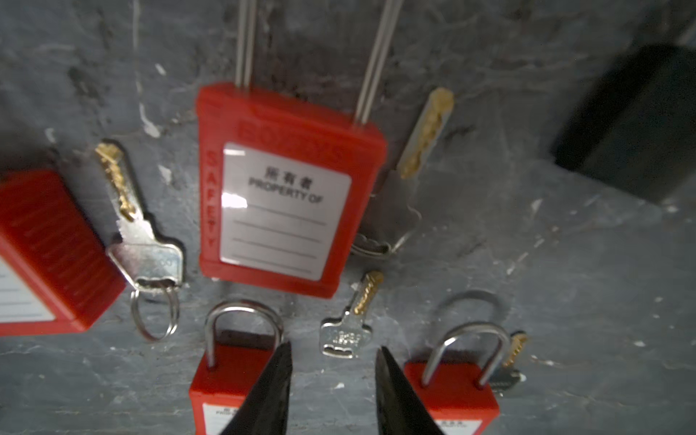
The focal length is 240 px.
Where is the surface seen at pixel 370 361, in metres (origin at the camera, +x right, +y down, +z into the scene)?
(0.019, 0.068, 0.123)

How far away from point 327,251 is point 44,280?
81 mm

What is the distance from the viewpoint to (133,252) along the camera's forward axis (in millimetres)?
84

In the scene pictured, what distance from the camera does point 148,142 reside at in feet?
0.23

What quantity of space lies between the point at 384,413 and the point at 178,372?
0.11m

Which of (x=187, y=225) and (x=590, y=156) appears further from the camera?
(x=187, y=225)

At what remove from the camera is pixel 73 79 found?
0.201ft

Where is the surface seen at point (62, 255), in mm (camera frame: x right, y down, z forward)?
(-81, 11, 73)

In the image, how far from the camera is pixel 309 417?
15.3 centimetres

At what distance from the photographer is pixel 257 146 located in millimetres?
50

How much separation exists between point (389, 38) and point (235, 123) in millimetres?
40

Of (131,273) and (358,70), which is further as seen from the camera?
(131,273)

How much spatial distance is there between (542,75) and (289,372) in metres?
0.10

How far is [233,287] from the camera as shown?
9.8cm

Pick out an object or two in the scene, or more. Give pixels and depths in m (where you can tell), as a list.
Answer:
- loose silver key (347, 327): 0.109 m
- big red padlock (290, 189): 0.055 m
- ring (174, 312)

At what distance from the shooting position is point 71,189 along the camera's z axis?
7.6cm

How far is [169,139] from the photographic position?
69 mm
